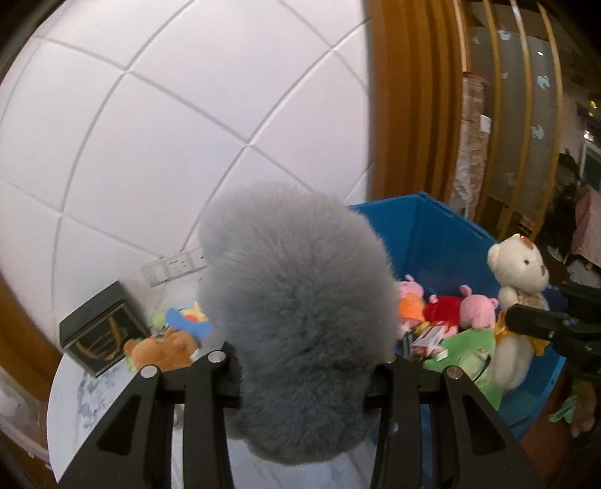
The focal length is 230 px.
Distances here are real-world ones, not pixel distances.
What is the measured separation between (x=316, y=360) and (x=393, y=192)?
860mm

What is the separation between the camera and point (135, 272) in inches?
23.76

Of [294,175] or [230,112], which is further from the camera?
[294,175]

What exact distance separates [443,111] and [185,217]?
1.01 metres

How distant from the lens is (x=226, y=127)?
1.772 feet

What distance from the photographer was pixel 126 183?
0.48 meters

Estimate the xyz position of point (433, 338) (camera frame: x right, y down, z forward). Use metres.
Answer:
(0.290, 0.183, 0.416)

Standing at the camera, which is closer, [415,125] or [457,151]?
[415,125]

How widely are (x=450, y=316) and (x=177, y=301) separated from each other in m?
0.84

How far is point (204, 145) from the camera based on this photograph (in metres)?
0.54

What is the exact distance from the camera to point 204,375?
0.07 m

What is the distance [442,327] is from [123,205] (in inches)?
34.56

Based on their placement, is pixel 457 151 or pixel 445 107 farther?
pixel 457 151

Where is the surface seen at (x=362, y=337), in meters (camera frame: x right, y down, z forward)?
(0.023, 0.031, 0.079)

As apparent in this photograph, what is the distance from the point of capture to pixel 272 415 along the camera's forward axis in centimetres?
6.7

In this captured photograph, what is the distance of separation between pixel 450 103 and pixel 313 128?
25.05 inches

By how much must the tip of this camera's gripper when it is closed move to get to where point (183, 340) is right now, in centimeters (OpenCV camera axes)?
(-25.2, 15.1, 29.9)

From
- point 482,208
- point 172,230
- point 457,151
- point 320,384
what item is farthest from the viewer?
point 482,208

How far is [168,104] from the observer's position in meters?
0.43

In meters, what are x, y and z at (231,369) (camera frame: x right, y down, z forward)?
(-0.026, 0.044, 0.078)

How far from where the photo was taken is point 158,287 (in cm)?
66.7

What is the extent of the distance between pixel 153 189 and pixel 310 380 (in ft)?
2.13

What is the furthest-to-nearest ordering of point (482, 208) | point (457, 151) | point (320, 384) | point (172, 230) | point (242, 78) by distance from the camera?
point (482, 208) > point (457, 151) > point (172, 230) > point (242, 78) > point (320, 384)

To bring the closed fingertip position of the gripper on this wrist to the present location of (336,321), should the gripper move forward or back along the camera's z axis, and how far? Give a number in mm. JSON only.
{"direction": "back", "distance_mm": 53}

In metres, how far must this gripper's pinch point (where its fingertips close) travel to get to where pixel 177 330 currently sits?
0.49

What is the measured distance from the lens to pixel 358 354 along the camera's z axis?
77 millimetres

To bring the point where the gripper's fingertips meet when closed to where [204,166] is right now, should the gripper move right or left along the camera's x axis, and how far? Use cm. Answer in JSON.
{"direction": "left", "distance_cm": 26.4}
